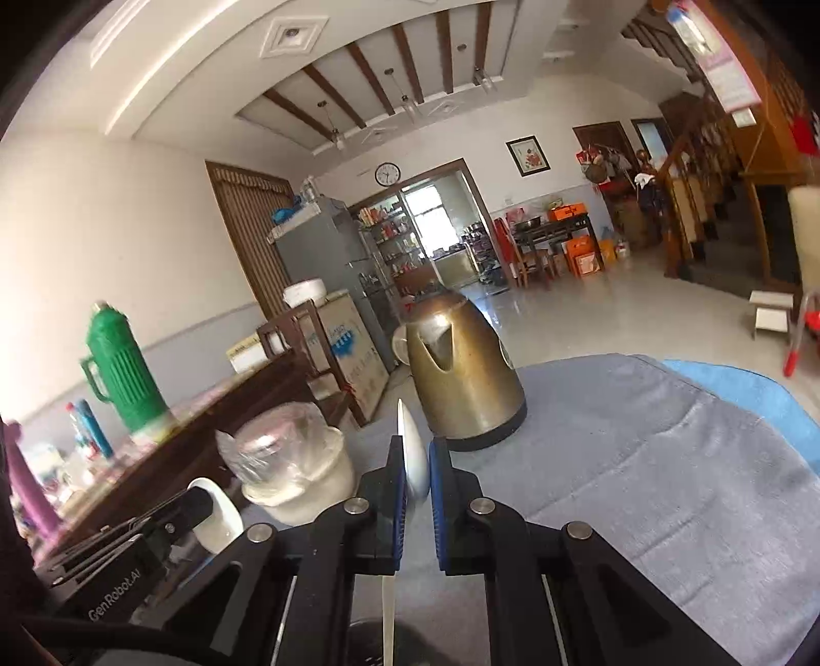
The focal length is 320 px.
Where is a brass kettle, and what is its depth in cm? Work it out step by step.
Location: (468, 387)
Edges: (424, 298), (493, 443)
Size in pixels = sqrt((493 - 424)**2 + (443 - 298)**2) = 161 px
Actual size ~ 22.2 cm
Depth = focal length * actual size / size in pixels = 320 * 22.2 / 161 = 44.1 cm
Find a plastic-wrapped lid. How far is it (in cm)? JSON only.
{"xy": [283, 447], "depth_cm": 37.0}
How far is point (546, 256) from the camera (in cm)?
376.6
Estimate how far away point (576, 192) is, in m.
3.57
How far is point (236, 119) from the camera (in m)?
1.71
